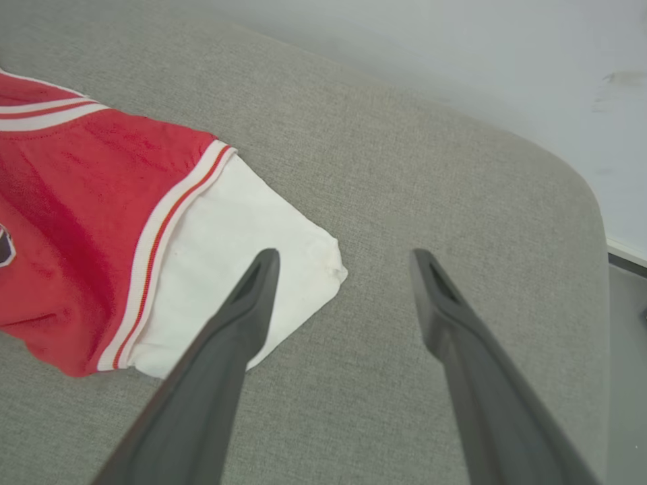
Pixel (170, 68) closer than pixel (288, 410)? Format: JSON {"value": false}
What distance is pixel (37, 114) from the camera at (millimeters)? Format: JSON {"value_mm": 225}
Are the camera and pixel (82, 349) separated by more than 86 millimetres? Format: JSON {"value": true}
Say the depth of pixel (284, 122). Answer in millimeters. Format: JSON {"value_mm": 270}
